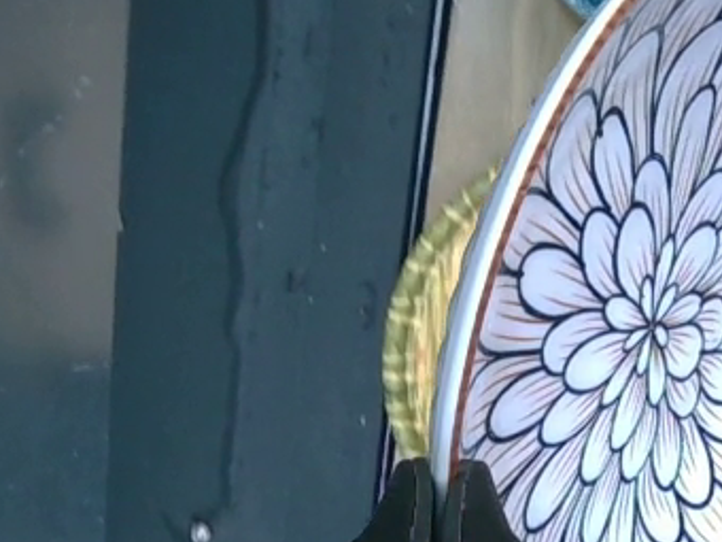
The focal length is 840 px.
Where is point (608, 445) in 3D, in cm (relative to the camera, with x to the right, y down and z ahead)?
(6.2, 4.4, 20.2)

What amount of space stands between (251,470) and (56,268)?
0.398 ft

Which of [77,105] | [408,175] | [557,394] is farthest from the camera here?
[77,105]

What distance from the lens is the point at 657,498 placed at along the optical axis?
0.216 m

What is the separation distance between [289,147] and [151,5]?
0.261ft

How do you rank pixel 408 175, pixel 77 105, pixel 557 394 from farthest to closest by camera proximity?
pixel 77 105
pixel 408 175
pixel 557 394

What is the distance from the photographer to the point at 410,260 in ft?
1.058

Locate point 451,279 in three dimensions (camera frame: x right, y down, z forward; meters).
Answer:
(0.035, 0.003, 0.326)

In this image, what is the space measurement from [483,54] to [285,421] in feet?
0.565

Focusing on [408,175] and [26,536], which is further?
[26,536]

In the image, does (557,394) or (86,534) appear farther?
(86,534)

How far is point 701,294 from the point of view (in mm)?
221

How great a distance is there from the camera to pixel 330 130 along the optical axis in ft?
1.154

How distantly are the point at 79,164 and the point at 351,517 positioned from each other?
7.45 inches

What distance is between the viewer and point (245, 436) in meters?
0.367

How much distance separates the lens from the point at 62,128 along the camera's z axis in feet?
1.245

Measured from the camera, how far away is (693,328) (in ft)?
0.728

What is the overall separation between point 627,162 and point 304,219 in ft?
0.629

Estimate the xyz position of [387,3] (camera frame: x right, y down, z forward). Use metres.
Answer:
(0.012, -0.104, 0.342)

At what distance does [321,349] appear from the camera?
357 mm

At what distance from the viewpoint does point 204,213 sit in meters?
0.366

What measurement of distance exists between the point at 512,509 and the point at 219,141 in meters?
0.234

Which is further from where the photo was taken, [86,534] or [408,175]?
[86,534]
